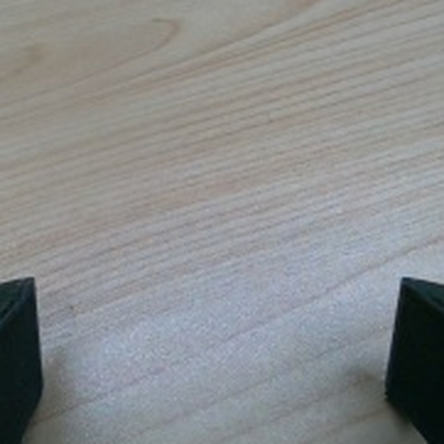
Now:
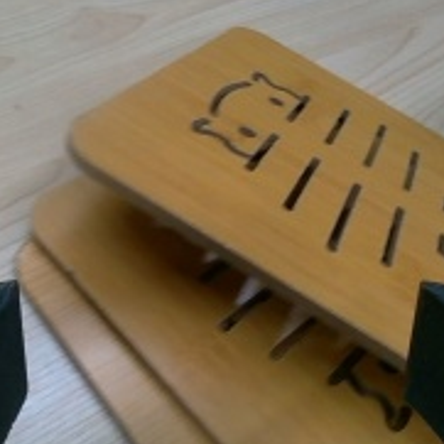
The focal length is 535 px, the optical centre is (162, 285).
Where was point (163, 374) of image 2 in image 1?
out of view
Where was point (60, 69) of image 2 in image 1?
out of view
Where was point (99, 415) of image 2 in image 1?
out of view
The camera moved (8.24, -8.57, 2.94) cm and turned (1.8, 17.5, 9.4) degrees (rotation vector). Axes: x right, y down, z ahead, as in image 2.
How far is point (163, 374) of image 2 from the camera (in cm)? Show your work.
In image 1: out of view, so can't triangulate
Depth ≈ 14.1 cm
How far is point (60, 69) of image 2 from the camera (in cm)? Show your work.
In image 1: out of view, so can't triangulate
Depth ≈ 20.9 cm
